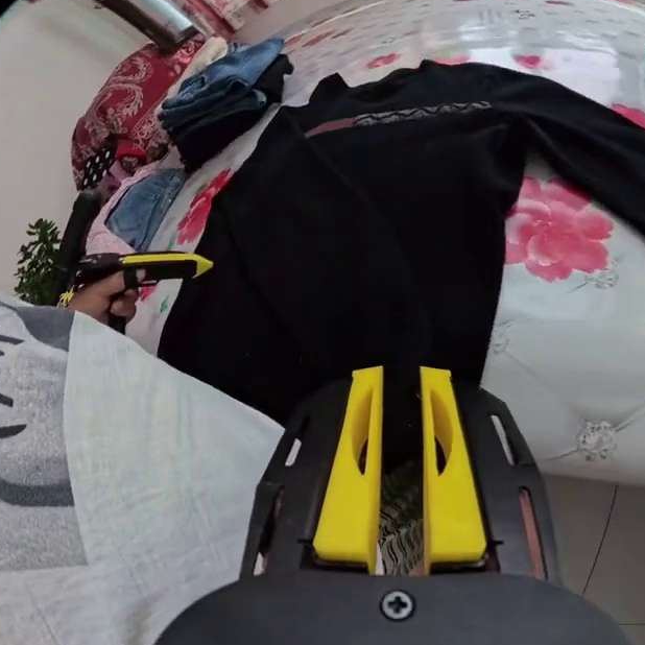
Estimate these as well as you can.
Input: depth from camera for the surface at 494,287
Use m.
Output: That's 0.230 meters.
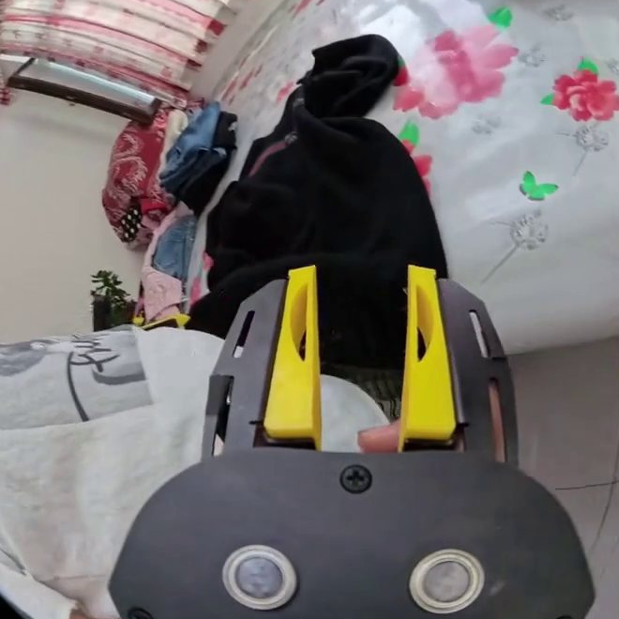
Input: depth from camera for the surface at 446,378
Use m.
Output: That's 0.067 meters.
